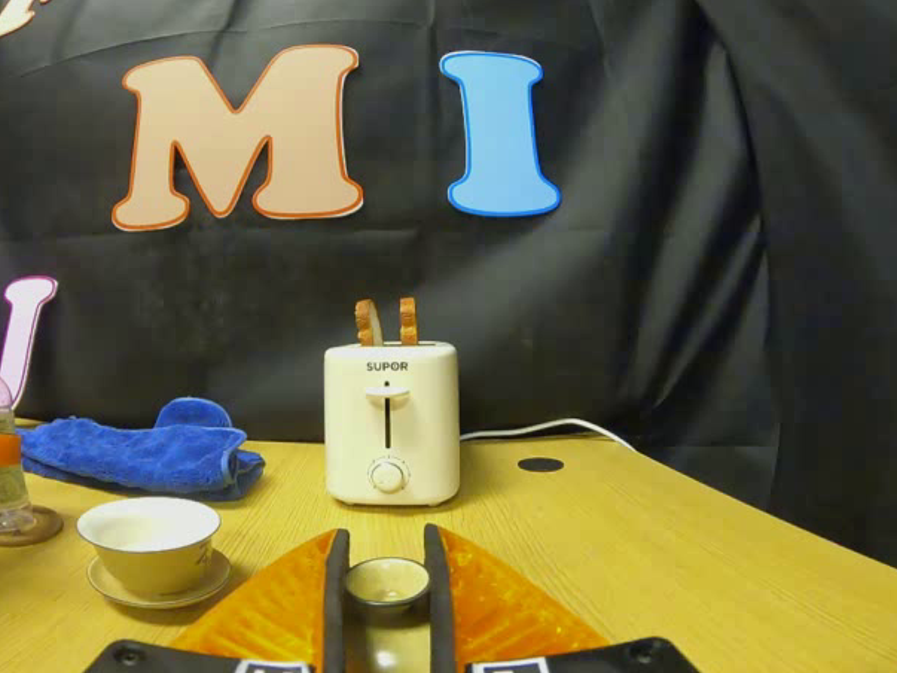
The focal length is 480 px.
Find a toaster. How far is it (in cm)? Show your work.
Position in the image: (393, 425)
Opposite edges: (324, 425), (458, 422)
Apparent size = sqrt((458 - 324)^2 + (425 - 422)^2) = 134 px
Real size: about 12.4 cm
Distance from the camera = focal length * real size / apparent size = 480 * 12.4 / 134 = 44.4 cm
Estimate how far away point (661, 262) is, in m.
0.611
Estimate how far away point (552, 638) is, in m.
0.078
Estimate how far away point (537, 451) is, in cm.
59.9
